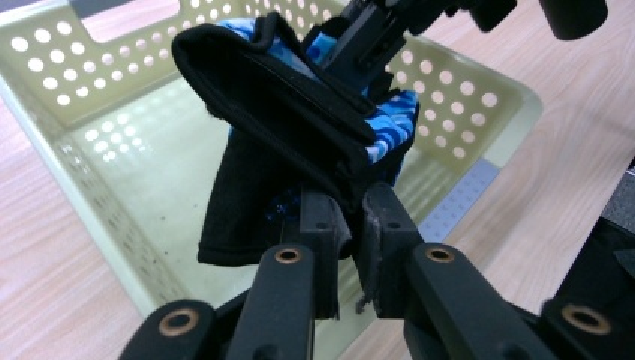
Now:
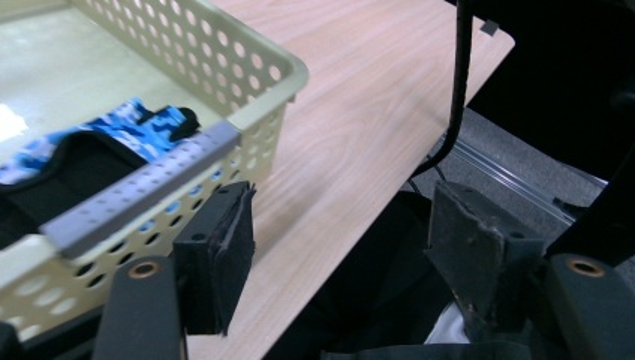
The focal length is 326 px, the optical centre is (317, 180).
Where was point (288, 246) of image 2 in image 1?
[499, 270]
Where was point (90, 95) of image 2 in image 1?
hidden
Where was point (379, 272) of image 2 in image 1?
hidden
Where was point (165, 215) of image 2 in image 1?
hidden
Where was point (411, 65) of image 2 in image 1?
[581, 62]
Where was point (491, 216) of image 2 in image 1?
on the gripper
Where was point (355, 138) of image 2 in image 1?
[540, 152]
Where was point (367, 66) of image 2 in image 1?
[532, 70]
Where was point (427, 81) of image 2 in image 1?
[607, 80]
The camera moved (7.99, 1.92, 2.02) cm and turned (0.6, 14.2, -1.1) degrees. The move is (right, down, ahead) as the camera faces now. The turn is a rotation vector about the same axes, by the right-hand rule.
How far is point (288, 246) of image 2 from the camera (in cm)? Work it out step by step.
Match in image 1: (499, 270)
Lens distortion: small
Without the rotation = (499, 270) rotated by (-0.6, -14.2, 1.1) degrees = (403, 267)
Parallax in x = 403 - 288 = 115 px
Pixels from centre = 403 - 317 = 86 px
Depth = (focal length · move right - pixels from centre · move ahead) / parallax = (326 · 7.99 - 86 · 2.02) / 115 = (2604.74 - 173.72) / 115 = 2431.02 / 115 = 21.1 cm
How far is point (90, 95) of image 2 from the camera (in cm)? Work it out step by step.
Match in image 1: hidden, so can't triangulate
Depth ≈ 24.5 cm
